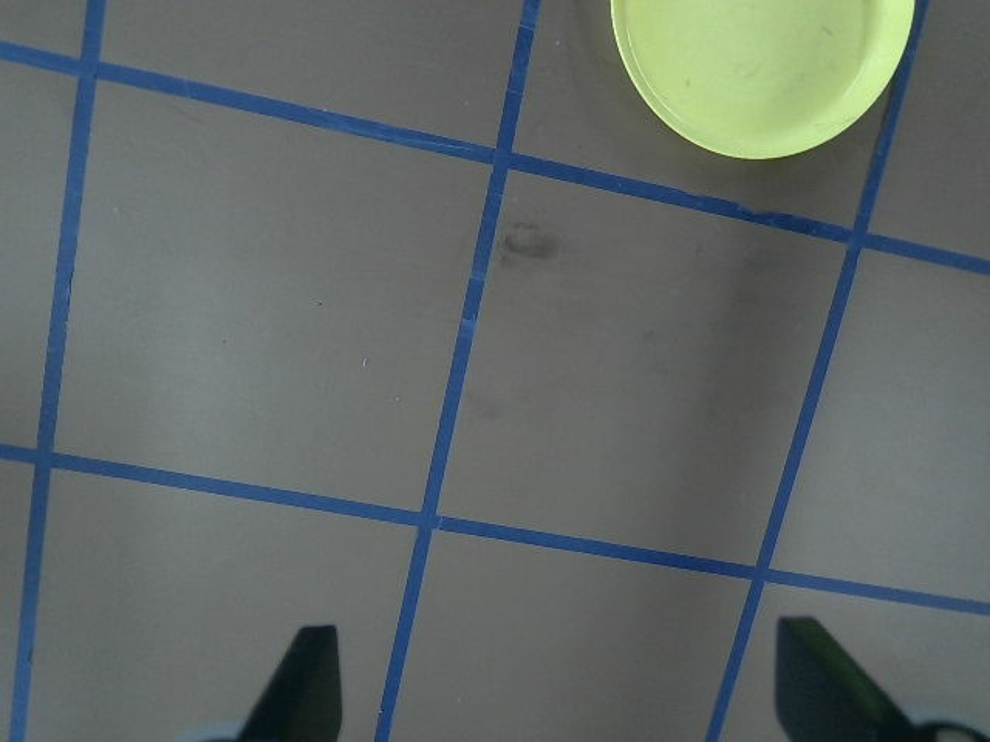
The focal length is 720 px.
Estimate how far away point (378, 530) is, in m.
0.477
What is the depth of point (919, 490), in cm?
50.5
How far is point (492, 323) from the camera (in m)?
0.456
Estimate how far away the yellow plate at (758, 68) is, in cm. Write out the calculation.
Physical size ≈ 15.9 cm
Opposite edges: (631, 80), (890, 80)
Size in the image = 890 − 631 = 259 px
Depth = focal length × physical size ÷ size in the image = 720 × 15.9 ÷ 259 = 44.2 cm
